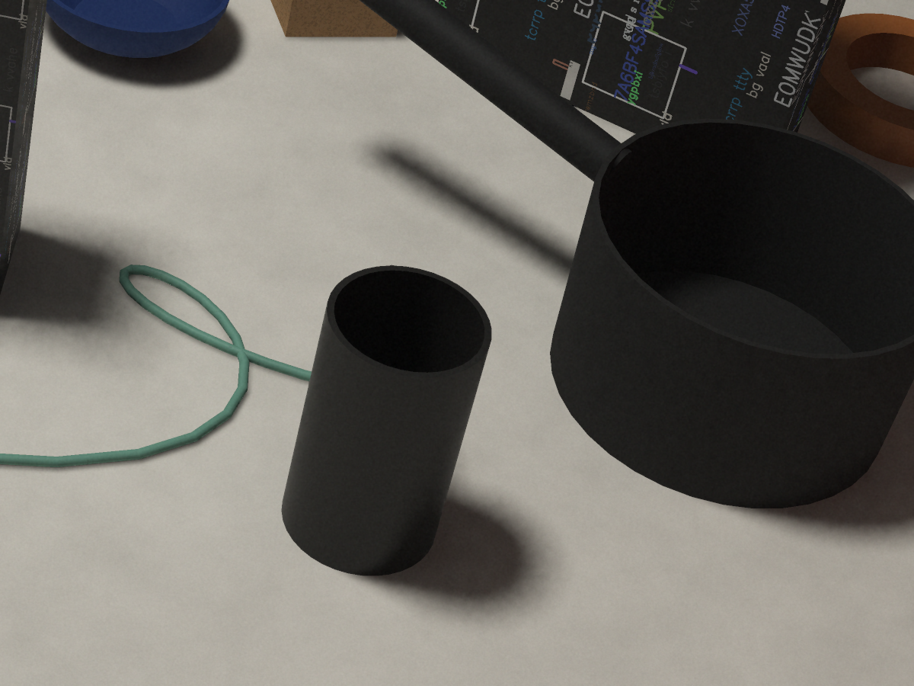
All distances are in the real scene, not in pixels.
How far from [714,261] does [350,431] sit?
12.10 inches

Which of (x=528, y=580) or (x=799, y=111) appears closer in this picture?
(x=528, y=580)

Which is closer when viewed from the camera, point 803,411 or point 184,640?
point 184,640

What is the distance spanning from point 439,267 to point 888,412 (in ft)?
0.76

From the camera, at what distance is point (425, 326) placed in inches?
40.75

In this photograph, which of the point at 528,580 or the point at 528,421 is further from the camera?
the point at 528,421

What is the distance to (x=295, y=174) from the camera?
124.1 centimetres

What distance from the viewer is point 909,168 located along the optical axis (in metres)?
1.36

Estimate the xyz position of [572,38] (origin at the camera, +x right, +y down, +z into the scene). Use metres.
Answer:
(0.061, -0.162, 1.314)

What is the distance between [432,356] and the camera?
3.419 feet

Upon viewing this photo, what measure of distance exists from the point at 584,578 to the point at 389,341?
13.5 cm

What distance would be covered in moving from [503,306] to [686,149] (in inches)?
4.56

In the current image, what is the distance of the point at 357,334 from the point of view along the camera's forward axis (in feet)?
3.40

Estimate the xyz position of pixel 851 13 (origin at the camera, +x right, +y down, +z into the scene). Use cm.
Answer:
(23.5, -19.6, 147.0)

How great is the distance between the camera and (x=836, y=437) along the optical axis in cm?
110.6

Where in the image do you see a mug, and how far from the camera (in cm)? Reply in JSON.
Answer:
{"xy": [384, 418], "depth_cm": 98.5}

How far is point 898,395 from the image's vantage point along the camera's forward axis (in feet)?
3.67

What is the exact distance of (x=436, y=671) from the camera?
101.2cm
